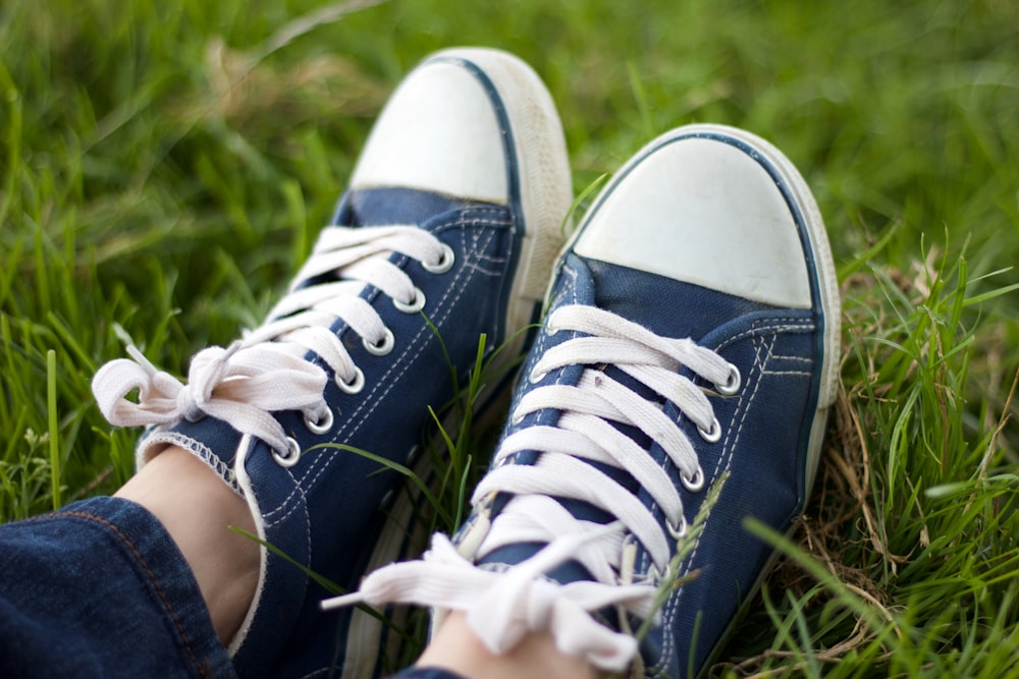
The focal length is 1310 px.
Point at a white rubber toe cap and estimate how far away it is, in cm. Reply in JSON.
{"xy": [702, 222], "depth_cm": 48.4}
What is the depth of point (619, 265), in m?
0.487
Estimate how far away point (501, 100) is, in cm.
53.9
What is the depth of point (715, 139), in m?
0.491
